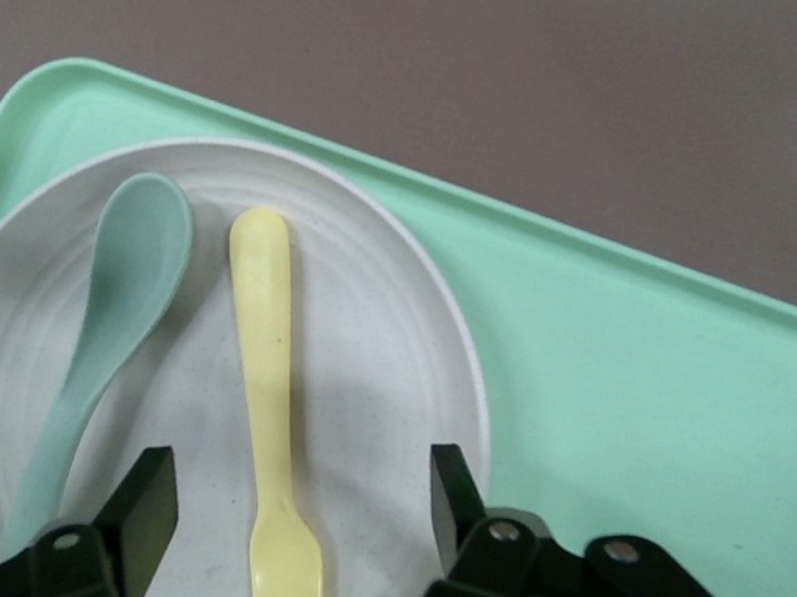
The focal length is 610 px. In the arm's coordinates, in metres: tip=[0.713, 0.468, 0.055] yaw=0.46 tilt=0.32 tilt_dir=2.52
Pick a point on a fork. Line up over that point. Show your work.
Fork: pixel (285, 554)
Spot straight below the gripper: (330, 448)
Offset right in the picture ~ -0.015 m
Offset up in the picture ~ -0.033 m
Picture right, in the arm's axes = (cos(yaw), sin(yaw)) = (cos(0.46), sin(0.46)) = (0.896, 0.444)
Picture up, in the arm's axes = (-sin(yaw), cos(yaw)) = (-0.444, 0.896)
Move = offset right * picture right + offset up * picture up = -0.015 * (0.896, 0.444) + (-0.033) * (-0.444, 0.896) = (0.001, -0.036) m
Goal = tip + move = (0.713, 0.468) + (0.001, -0.036) = (0.714, 0.432) m
Length of the move = sqrt(0.001**2 + (-0.036)**2) = 0.036 m
Lined up already (within 0.02 m)? 0.036 >= 0.02, so no
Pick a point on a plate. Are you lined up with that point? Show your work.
Plate: pixel (389, 386)
Spot straight below the gripper: (330, 448)
Offset right in the picture ~ 0.020 m
Offset up in the picture ~ 0.020 m
Picture right, in the arm's axes = (cos(yaw), sin(yaw)) = (cos(0.46), sin(0.46)) = (0.896, 0.444)
Picture up, in the arm's axes = (-sin(yaw), cos(yaw)) = (-0.444, 0.896)
Move = offset right * picture right + offset up * picture up = 0.020 * (0.896, 0.444) + 0.020 * (-0.444, 0.896) = (0.009, 0.027) m
Goal = tip + move = (0.713, 0.468) + (0.009, 0.027) = (0.722, 0.495) m
Length of the move = sqrt(0.009**2 + 0.027**2) = 0.028 m
Lined up (within 0.02 m)? 0.028 >= 0.02, so no
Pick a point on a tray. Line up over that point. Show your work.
Tray: pixel (663, 397)
Spot straight below the gripper: (330, 448)
Offset right in the picture ~ 0.110 m
Offset up in the picture ~ 0.015 m
Picture right, in the arm's axes = (cos(yaw), sin(yaw)) = (cos(0.46), sin(0.46)) = (0.896, 0.444)
Picture up, in the arm's axes = (-sin(yaw), cos(yaw)) = (-0.444, 0.896)
Move = offset right * picture right + offset up * picture up = 0.110 * (0.896, 0.444) + 0.015 * (-0.444, 0.896) = (0.092, 0.062) m
Goal = tip + move = (0.713, 0.468) + (0.092, 0.062) = (0.805, 0.530) m
Length of the move = sqrt(0.092**2 + 0.062**2) = 0.111 m
Lined up already (within 0.02 m)? 0.111 >= 0.02, so no
